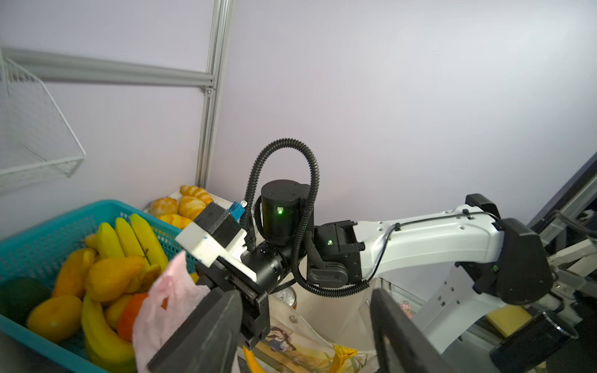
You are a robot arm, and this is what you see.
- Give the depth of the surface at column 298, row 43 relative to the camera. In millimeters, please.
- about 604 millimeters
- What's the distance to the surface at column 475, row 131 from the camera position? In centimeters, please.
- about 54.8 centimeters
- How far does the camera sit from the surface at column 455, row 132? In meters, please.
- about 0.562 meters
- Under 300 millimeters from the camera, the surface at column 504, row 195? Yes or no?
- no
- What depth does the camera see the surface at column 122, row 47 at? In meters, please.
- about 0.437 meters
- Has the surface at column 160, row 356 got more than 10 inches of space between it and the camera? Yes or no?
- no
